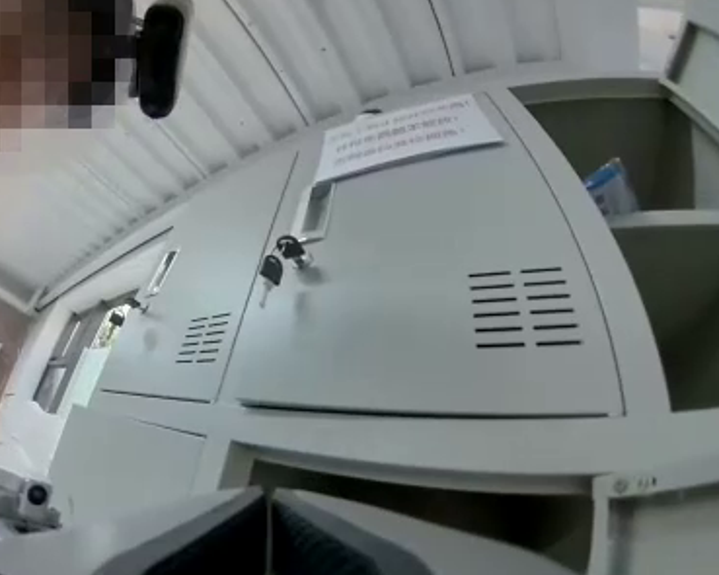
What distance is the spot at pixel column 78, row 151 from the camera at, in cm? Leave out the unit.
131.8
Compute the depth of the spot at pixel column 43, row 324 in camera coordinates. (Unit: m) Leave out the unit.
2.075
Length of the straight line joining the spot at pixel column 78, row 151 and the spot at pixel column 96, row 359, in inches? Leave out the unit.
64.3
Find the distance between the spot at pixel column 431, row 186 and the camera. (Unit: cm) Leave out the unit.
29.3
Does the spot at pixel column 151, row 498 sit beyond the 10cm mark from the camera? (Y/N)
Y
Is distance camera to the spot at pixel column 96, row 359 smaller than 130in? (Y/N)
Y
